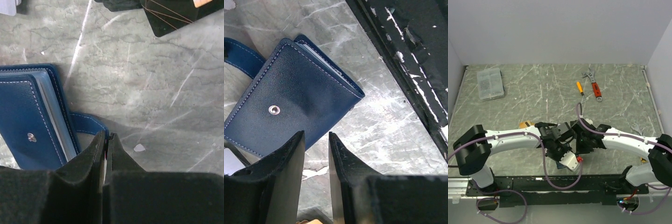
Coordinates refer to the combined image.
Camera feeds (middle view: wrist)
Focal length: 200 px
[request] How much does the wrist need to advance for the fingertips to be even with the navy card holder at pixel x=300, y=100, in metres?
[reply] Looks like 0.028 metres.
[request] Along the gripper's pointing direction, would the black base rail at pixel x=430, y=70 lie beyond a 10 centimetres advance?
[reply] no
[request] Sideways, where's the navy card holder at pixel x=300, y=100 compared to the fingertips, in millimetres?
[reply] 14 millimetres to the left, approximately.
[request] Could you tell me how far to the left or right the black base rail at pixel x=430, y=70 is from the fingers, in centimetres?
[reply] Approximately 9.1 centimetres to the right.
